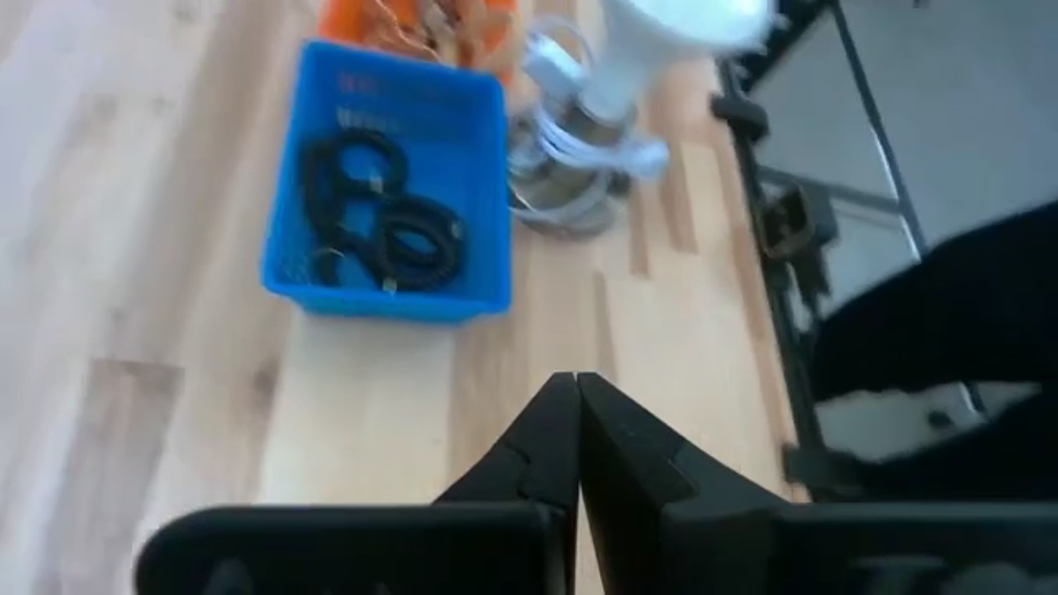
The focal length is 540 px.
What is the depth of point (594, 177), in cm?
34.6
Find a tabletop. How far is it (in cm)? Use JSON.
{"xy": [149, 248], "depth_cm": 27.8}
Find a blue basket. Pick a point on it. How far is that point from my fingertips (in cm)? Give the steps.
Where the fingertips would meet: at (582, 396), depth ≈ 11.0 cm
Blue basket: at (397, 298), depth ≈ 24.8 cm
Ahead = object depth - fingertip depth = 24.8 - 11.0 = 13.8 cm
Right of the fingertips ≈ -7.3 cm
Down from the fingertips ≈ -2.1 cm
Total distance = sqrt(ahead^2 + right^2 + down^2) = sqrt(13.8^2 + (-7.3)^2 + (-2.1)^2) = 15.8 cm
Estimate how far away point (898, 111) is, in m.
2.262
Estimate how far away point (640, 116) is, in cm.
43.9
